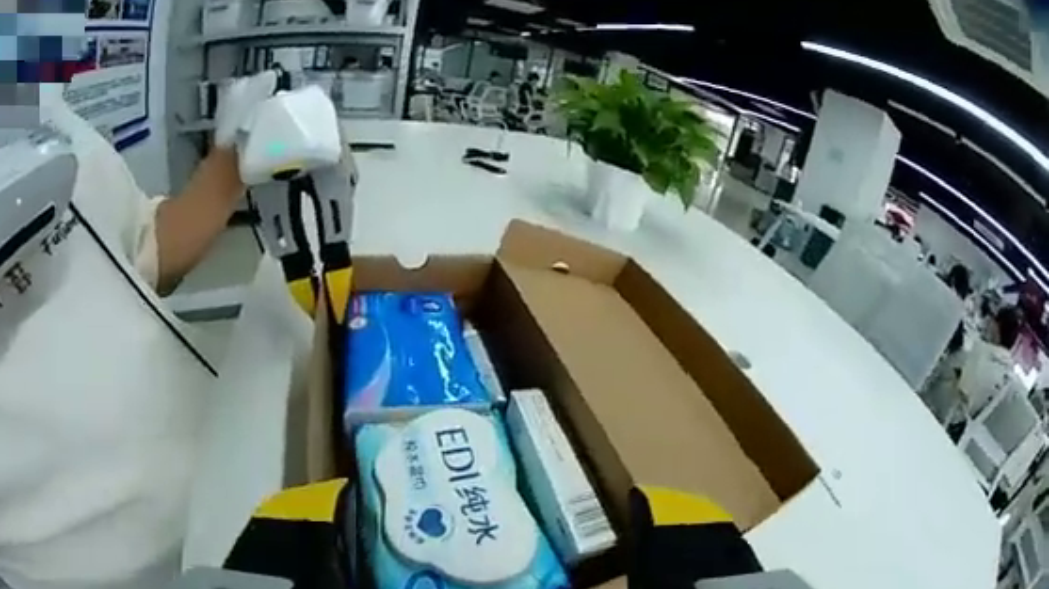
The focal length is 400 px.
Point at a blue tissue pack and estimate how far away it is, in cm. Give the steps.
Pixel: (411, 364)
Edges: (344, 362), (466, 345)
Size in pixels = √((466 - 344)² + (362 - 345)²) = 123 px
Real size ≈ 9.3 cm
Depth = focal length · real size / size in pixels = 400 · 9.3 / 123 = 30.2 cm
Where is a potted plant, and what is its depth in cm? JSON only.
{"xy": [645, 138], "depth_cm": 65.4}
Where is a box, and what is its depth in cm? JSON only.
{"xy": [654, 405], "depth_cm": 25.7}
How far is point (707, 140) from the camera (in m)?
0.621
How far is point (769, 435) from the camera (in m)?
0.239
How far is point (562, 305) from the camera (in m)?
0.331
